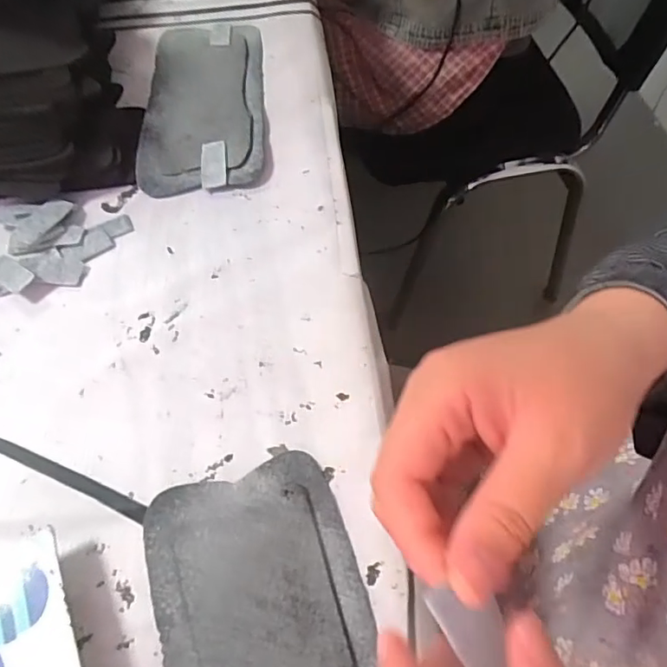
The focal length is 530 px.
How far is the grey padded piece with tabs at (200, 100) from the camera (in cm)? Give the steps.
Edges: (197, 27), (197, 189)
True size ≈ 14.4 cm
Size in pixels = 189 − 27 = 162 px
Distance from the camera = focal length × true size / size in pixels = 530 × 14.4 / 162 = 47.1 cm
